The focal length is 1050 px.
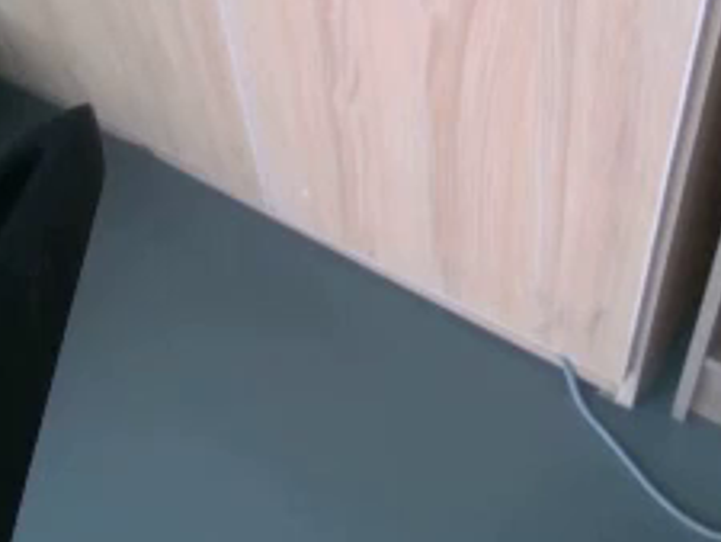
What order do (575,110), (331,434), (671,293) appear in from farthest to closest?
(331,434) → (671,293) → (575,110)

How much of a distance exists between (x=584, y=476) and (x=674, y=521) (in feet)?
0.30

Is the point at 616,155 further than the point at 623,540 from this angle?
No

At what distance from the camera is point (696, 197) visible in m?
0.81

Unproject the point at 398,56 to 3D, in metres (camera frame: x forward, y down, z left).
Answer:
(0.815, -0.168, -0.033)

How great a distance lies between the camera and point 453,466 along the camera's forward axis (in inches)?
40.70

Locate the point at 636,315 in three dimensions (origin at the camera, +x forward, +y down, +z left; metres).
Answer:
(0.898, 0.039, -0.239)

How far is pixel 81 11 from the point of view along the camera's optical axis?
1.03 meters

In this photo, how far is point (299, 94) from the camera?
925 mm

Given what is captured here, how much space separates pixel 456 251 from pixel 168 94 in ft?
1.10

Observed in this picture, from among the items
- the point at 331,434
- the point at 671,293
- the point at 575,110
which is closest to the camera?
the point at 575,110

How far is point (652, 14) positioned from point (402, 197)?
348 millimetres

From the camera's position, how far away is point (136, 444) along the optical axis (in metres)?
1.07

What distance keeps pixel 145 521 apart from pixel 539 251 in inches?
17.96

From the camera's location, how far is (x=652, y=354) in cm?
97.0

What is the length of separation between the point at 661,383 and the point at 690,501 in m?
0.12

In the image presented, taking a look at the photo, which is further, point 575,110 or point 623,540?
point 623,540

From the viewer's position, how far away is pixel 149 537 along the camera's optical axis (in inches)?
40.15

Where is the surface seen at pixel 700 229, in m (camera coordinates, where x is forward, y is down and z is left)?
(0.856, -0.034, -0.283)

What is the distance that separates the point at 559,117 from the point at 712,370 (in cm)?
33.8

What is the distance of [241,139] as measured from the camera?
3.401 ft

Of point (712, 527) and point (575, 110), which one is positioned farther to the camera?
point (712, 527)

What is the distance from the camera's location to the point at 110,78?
1090 mm
